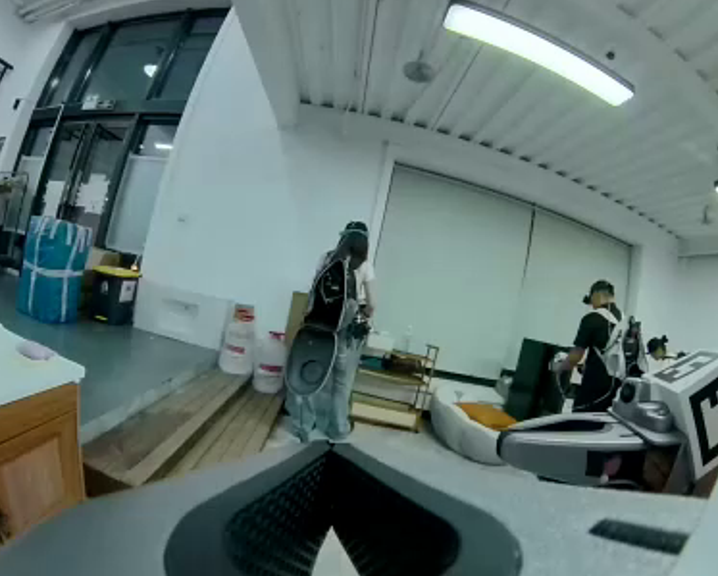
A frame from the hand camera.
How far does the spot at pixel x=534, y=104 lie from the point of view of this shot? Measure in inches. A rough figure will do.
80 inches.
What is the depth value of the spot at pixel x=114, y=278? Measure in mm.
2317 millimeters.
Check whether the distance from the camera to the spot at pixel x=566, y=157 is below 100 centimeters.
No.
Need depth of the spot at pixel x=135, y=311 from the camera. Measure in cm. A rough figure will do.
256 centimeters.
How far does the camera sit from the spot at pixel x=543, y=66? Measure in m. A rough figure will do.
1.58 meters.
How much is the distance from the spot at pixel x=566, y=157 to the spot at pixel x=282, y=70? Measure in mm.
2890 millimeters.
